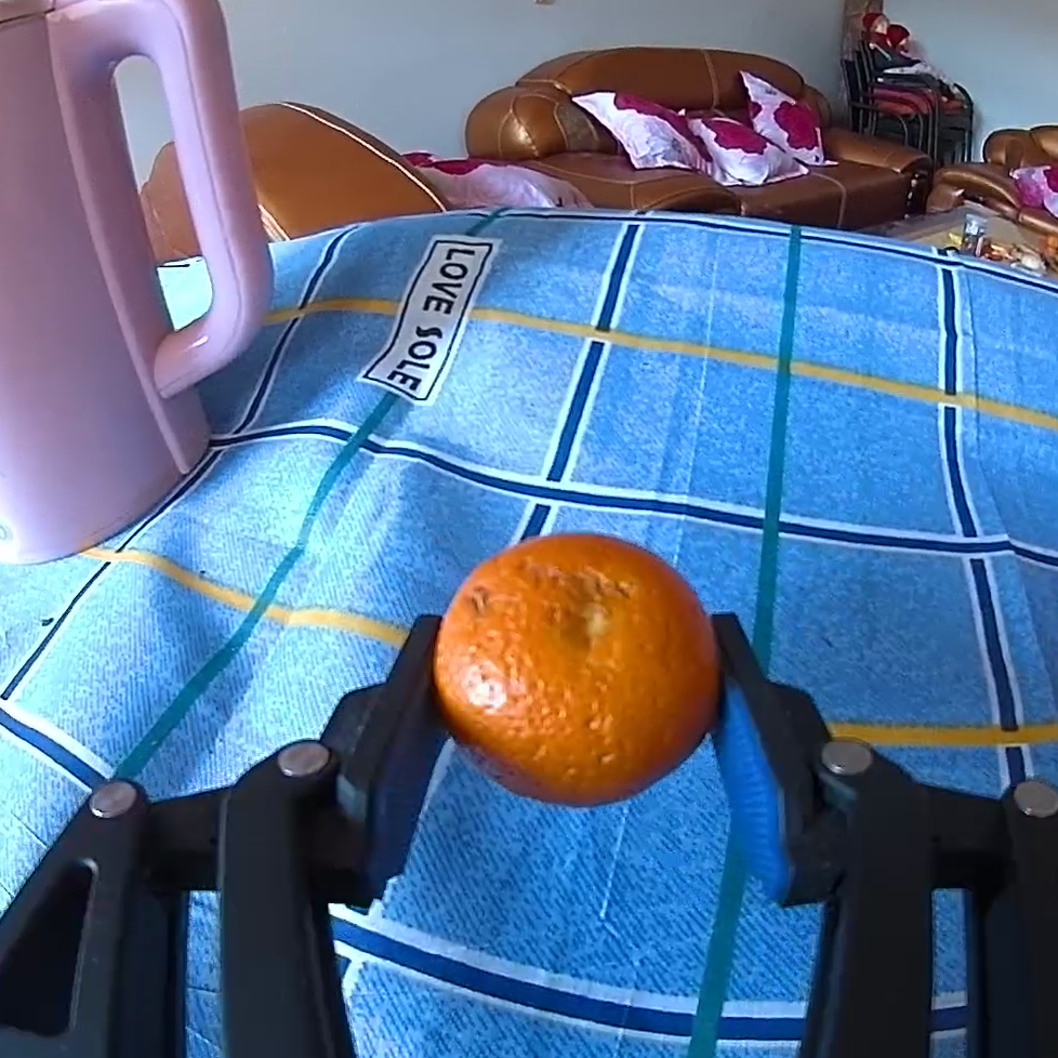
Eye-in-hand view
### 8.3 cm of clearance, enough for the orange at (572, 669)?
Yes.

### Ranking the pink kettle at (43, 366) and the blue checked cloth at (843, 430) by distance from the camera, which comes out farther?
The blue checked cloth.

